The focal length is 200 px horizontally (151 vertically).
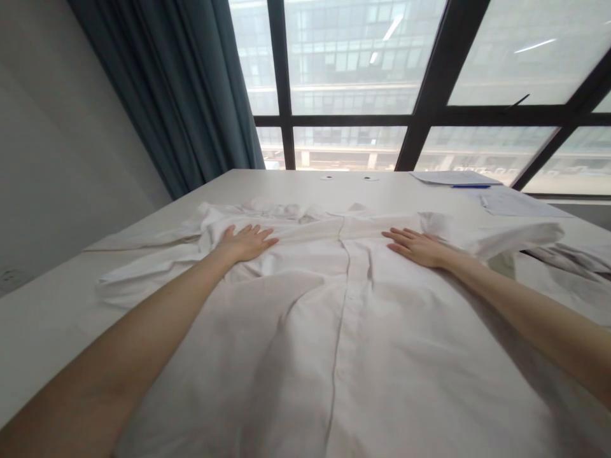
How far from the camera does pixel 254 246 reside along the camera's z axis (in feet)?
1.28

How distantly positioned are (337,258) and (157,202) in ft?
4.98

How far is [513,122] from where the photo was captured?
1.16 metres

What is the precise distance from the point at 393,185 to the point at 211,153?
3.649ft

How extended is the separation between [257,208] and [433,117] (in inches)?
49.72

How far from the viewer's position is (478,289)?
0.936 feet

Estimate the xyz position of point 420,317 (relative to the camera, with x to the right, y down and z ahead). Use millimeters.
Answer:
(158, 163, 269)

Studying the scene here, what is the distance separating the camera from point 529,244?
1.113ft

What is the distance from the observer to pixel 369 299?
0.967 feet

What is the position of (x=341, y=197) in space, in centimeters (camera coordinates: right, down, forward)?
(11.9, -14.0, 65.8)

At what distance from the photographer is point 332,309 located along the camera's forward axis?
11.03 inches

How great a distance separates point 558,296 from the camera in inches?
11.50

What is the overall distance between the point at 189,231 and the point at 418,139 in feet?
4.54

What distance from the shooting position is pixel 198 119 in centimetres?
109.3

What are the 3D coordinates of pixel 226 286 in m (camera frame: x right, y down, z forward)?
(-0.118, 0.116, 0.304)

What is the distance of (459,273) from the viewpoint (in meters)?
0.32

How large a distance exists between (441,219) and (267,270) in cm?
42.5
